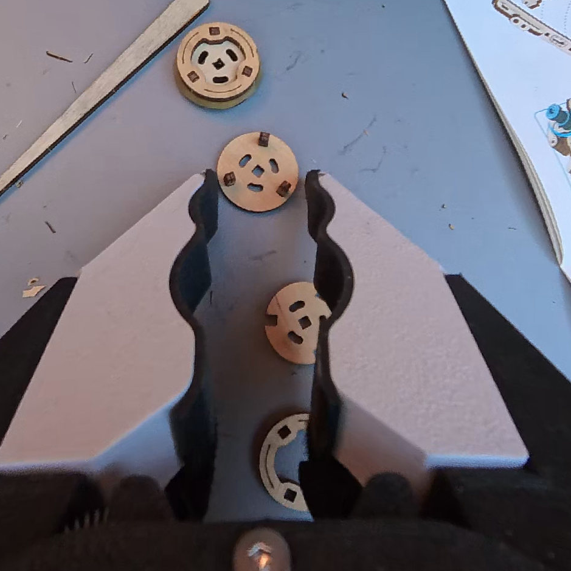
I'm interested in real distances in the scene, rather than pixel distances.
What's the distance between the spot at pixel [438, 508] and the spot at pixel [0, 450]?

5.8 centimetres.

Are the camera and the spot at pixel [439, 320] less than 15 centimetres apart?

Yes.

Any idea how far the spot at pixel [520, 365] is from the spot at pixel [147, 126]?

12.4 centimetres.

depth of the spot at pixel [520, 365]

8.0 centimetres.

How far away does the spot at pixel [0, 450] sit from the point where this was shot?

6.7 centimetres.

In terms of distance to the camera, which is greater: the spot at pixel [438, 508] or the spot at pixel [339, 94]?

The spot at pixel [339, 94].

3.6 centimetres — is the spot at pixel [488, 452] closer than that to the camera?

No.

does the spot at pixel [147, 126] sit further than 40 centimetres away from the lens

No.

